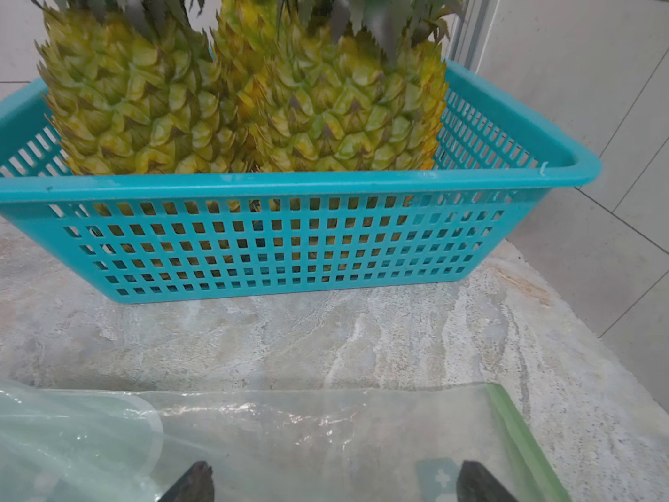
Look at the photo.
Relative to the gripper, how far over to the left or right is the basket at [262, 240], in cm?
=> Left: 4.7 cm.
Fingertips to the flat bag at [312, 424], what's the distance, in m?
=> 0.090 m.
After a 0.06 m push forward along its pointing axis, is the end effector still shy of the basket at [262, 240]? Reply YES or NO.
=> YES.
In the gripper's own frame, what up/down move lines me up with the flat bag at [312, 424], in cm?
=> Down: 5.6 cm.
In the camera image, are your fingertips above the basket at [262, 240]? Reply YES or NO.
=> NO.
